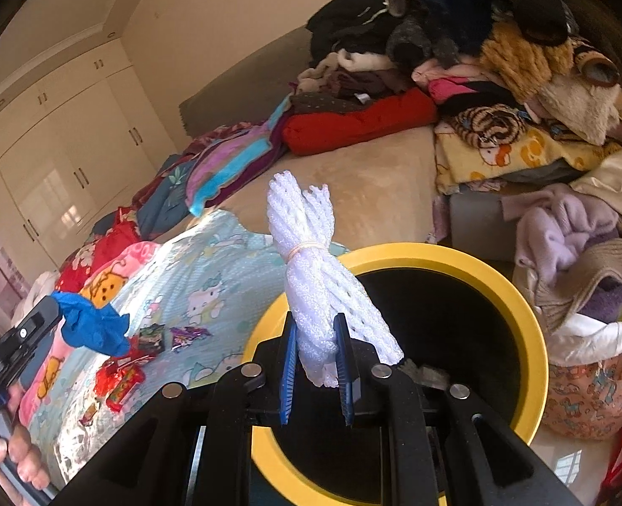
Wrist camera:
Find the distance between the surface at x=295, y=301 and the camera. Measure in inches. Roughly 4.8 in.
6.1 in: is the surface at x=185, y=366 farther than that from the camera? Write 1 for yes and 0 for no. 1
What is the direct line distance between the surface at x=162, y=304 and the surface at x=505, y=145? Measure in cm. Roughly 91.8 cm.
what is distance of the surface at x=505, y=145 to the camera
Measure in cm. Roughly 50.2 cm.
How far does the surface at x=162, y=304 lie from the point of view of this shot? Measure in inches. Roughly 18.1 in.
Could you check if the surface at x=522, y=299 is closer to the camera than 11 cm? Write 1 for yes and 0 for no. 0
